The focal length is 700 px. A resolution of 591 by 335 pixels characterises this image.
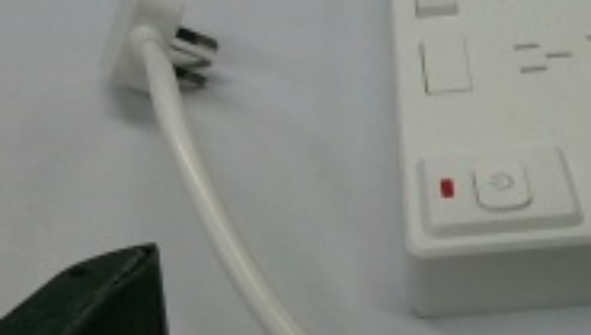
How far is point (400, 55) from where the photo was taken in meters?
0.223

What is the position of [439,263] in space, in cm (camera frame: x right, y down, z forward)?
(3.5, 2.3, 16.3)

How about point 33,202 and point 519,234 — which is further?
point 33,202

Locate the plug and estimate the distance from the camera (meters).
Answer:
(142, 30), 0.247 meters

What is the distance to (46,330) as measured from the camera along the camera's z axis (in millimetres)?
74

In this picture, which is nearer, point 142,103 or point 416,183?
point 416,183

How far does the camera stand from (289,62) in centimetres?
27.7

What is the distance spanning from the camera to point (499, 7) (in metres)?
0.235

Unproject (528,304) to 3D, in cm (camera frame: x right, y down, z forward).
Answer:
(5.9, 3.5, 16.8)

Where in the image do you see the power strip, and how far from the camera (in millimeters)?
(551, 84), 199 millimeters

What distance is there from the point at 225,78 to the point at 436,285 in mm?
139

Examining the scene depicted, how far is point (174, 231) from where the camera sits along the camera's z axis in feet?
0.709

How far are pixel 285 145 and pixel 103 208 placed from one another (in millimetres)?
61

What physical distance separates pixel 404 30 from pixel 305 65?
5.1 centimetres

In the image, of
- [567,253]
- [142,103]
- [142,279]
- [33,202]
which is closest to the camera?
[142,279]

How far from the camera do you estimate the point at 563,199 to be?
16.1cm

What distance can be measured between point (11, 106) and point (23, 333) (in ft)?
0.748

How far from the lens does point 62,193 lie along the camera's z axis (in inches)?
9.43

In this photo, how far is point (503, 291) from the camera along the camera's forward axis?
166 mm
